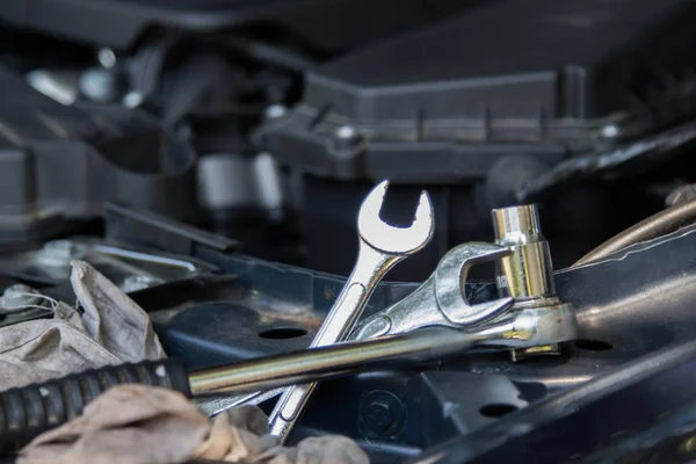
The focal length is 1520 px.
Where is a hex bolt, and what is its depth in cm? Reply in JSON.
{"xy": [382, 413], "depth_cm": 68.0}
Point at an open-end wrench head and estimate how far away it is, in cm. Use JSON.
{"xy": [390, 232], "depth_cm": 70.6}
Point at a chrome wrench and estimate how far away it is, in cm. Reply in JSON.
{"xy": [360, 288], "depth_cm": 70.1}
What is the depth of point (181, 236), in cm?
85.5
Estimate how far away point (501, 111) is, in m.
1.014
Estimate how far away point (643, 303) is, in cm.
72.2
